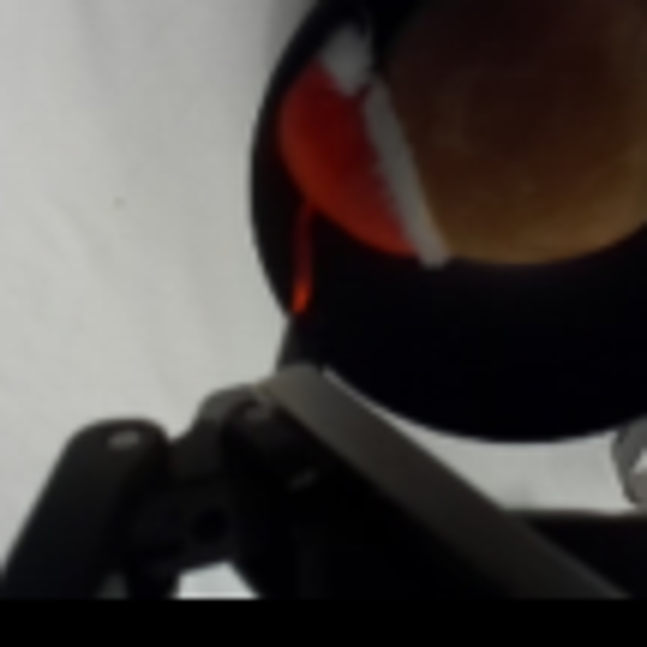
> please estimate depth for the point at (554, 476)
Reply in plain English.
The depth of the point at (554, 476) is 0.334 metres.
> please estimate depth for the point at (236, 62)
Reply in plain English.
The depth of the point at (236, 62) is 0.264 metres.
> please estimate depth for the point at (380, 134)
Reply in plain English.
The depth of the point at (380, 134) is 0.211 metres.
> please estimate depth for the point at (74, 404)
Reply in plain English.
The depth of the point at (74, 404) is 0.338 metres.
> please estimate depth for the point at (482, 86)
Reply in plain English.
The depth of the point at (482, 86) is 0.199 metres.
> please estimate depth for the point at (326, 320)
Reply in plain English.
The depth of the point at (326, 320) is 0.251 metres.
